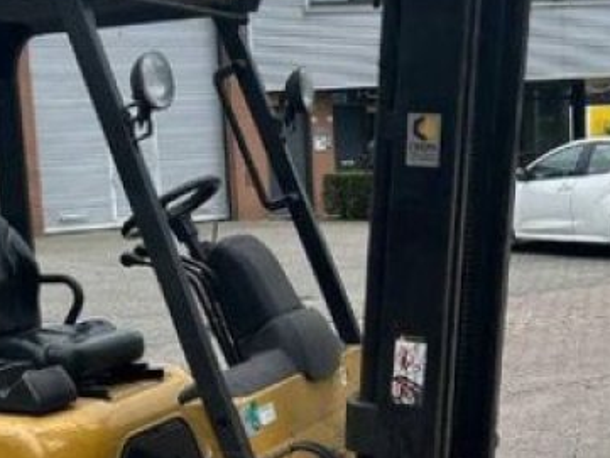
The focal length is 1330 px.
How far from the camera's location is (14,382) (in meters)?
3.98

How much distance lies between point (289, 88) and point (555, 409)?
4.99m

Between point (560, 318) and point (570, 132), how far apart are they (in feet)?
63.8

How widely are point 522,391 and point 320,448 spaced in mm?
5530

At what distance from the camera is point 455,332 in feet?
12.4

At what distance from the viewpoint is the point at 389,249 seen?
12.2ft

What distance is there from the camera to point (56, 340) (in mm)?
4317

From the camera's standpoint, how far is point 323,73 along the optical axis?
26.7 m

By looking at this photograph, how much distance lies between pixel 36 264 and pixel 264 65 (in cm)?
2191

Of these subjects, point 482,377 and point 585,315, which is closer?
point 482,377

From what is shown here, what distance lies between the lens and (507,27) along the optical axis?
3.91 metres

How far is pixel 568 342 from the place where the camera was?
446 inches

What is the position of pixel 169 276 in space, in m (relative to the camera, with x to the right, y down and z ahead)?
(-0.36, 0.13, 3.61)

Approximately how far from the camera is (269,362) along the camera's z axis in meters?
4.15

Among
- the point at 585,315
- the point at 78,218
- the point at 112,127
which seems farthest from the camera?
the point at 78,218

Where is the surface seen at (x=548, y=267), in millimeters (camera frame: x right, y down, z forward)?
(3049, 486, 16608)

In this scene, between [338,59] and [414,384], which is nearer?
[414,384]

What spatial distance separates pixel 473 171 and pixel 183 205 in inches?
36.8

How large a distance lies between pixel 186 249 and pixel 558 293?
1044 centimetres

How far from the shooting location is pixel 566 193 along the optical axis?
1765cm

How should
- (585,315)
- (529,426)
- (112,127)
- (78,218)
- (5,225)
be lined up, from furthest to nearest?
(78,218), (585,315), (529,426), (5,225), (112,127)

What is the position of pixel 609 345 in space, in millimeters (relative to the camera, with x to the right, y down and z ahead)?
(2561, 979, 11103)

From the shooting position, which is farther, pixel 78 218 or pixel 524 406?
pixel 78 218
